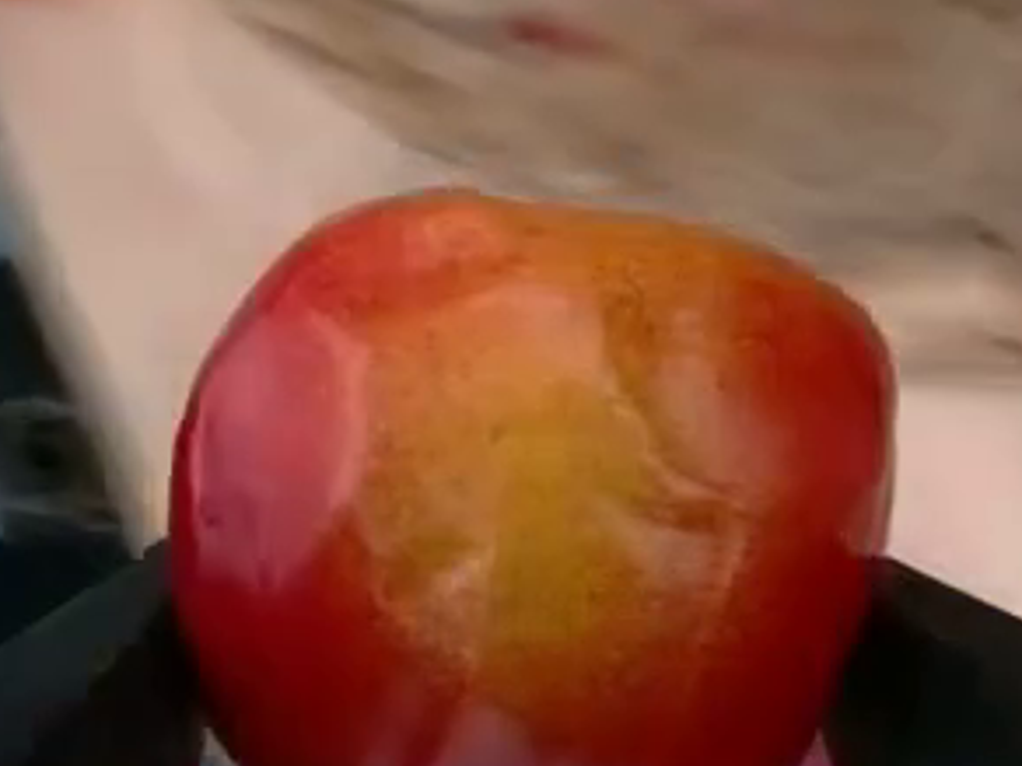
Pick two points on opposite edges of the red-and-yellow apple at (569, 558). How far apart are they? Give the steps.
True size ≈ 5.4 cm
Endpoints: (172, 483), (860, 614)
Apparent size = √((860 - 172)² + (614 - 483)²) = 700 px
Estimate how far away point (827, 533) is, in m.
0.083
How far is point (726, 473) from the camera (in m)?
0.080
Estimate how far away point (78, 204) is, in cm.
48.9
